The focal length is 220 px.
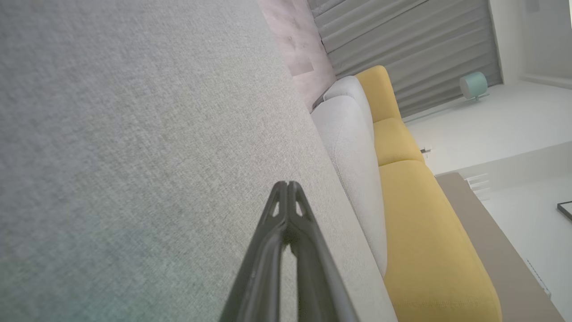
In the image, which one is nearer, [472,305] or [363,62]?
[472,305]

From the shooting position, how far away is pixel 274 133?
235mm

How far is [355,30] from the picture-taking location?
3101 mm

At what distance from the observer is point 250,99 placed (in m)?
0.216

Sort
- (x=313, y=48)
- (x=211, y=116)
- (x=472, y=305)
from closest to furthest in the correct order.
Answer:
(x=211, y=116)
(x=472, y=305)
(x=313, y=48)

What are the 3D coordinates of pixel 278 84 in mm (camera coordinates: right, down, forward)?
(-10, -115, 292)

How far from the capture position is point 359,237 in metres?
0.412

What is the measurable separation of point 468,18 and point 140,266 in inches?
159.59

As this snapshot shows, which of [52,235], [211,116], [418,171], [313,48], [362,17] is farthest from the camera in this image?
[362,17]

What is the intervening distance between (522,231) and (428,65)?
2.637 metres

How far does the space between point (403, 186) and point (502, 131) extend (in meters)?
1.459

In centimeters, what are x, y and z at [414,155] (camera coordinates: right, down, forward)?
(98.8, -11.9, 166.4)

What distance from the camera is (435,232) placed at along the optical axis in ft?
3.114

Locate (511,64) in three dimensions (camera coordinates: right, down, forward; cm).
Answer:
(295.1, -140.2, 270.1)

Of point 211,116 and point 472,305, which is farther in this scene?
point 472,305

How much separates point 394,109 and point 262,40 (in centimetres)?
271.8

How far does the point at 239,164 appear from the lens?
0.574 ft

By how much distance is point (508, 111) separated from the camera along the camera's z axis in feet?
7.165

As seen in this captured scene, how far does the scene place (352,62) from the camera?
3296 mm

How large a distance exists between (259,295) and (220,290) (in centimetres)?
9.3

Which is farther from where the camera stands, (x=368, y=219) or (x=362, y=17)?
(x=362, y=17)

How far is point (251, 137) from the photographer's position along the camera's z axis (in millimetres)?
198

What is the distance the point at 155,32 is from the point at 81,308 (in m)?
0.160
